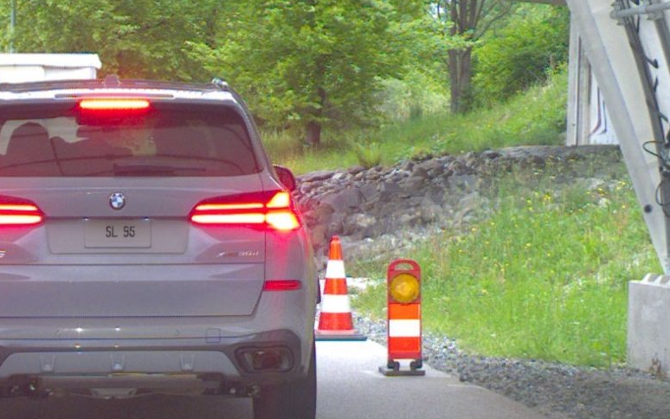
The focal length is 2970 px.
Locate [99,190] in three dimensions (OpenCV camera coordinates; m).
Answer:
(-1.07, -0.08, 13.47)

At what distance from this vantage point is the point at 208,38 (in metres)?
61.0

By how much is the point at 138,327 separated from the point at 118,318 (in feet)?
0.50

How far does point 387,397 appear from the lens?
667 inches

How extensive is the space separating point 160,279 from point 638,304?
10181 mm

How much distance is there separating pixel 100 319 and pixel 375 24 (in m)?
45.7

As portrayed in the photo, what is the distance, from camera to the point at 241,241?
13519mm

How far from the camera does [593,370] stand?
64.0ft

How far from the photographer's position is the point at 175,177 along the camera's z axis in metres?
13.5

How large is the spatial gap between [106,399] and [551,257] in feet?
46.8

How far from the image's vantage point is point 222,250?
44.3ft

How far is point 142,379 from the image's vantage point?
13.4 metres

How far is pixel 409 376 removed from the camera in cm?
1853

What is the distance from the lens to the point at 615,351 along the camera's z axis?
70.0ft

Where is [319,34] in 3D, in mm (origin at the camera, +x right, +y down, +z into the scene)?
(-291, -3387, 57697)

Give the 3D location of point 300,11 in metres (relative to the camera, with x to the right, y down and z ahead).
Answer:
(-0.66, -3.80, 57.25)
